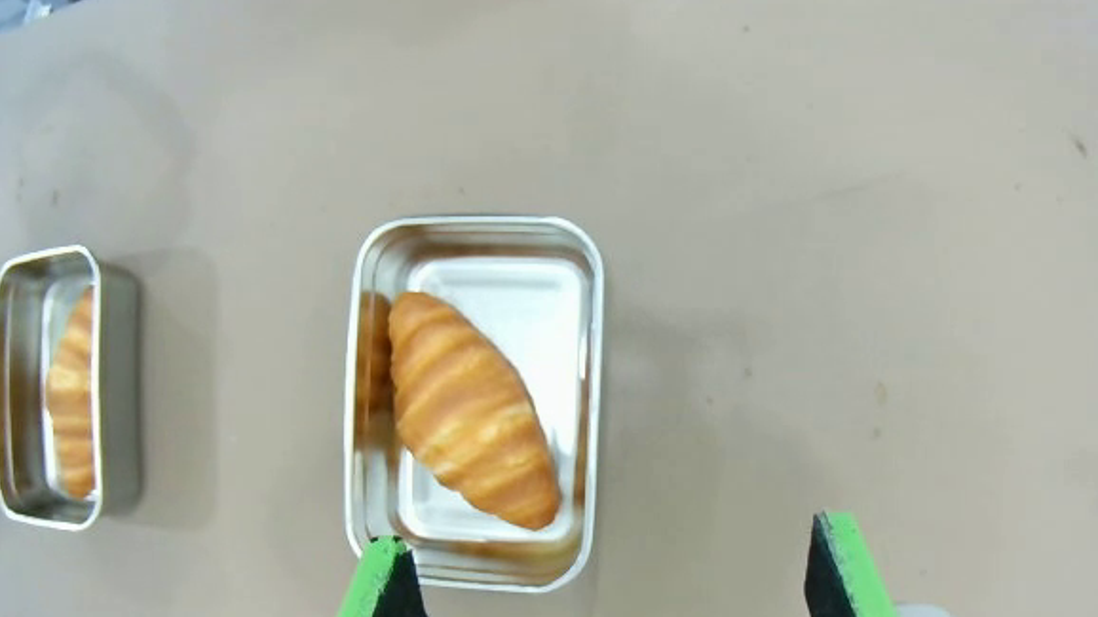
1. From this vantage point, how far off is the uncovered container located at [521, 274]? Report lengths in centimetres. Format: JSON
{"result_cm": 38.4}
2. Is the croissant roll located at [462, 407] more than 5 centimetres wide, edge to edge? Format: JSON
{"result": true}
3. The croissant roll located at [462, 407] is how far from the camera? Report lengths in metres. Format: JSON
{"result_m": 0.347}
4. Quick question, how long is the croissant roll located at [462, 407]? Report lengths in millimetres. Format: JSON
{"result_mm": 129}
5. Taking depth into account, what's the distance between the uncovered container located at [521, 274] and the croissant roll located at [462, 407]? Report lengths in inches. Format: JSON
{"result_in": 3.4}
